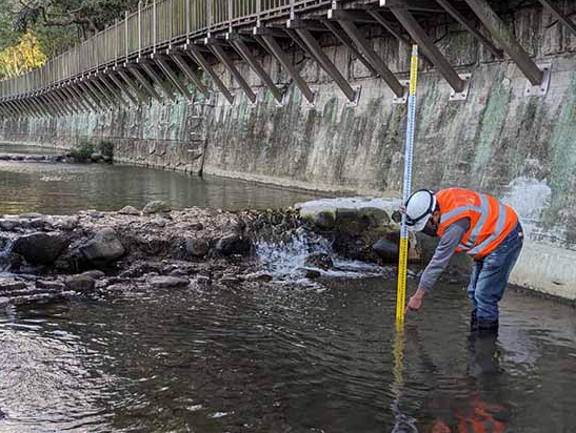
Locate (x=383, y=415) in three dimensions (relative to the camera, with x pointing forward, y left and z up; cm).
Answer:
(568, -76, -158)

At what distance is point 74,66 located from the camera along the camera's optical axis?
129 feet

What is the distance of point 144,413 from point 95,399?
52 cm

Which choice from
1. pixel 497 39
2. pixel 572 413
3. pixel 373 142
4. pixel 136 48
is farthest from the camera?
pixel 136 48

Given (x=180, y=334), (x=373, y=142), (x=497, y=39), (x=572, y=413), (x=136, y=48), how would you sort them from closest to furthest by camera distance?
(x=572, y=413) < (x=180, y=334) < (x=497, y=39) < (x=373, y=142) < (x=136, y=48)

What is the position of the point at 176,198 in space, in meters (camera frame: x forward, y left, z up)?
(18.33, 2.81, 0.46)

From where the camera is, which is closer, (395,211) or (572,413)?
(572,413)

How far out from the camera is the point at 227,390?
20.3 feet

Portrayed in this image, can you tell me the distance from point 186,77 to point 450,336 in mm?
22364

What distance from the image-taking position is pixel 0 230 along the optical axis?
11.2 meters

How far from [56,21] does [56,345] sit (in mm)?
37824

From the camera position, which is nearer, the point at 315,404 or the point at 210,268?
the point at 315,404

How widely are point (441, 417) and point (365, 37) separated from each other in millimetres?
13207

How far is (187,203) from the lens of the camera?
17121 mm

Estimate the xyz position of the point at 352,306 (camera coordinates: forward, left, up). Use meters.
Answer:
(9.35, -0.83, -1.17)

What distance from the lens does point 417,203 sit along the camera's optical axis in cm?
713

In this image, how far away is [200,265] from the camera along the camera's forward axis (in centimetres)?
1139

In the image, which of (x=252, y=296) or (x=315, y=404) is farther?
(x=252, y=296)

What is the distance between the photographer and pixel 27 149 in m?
49.0

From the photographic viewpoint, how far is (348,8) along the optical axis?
14800 millimetres

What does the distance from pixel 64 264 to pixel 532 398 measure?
729cm

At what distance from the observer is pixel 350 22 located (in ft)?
49.7

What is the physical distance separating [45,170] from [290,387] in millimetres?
23929
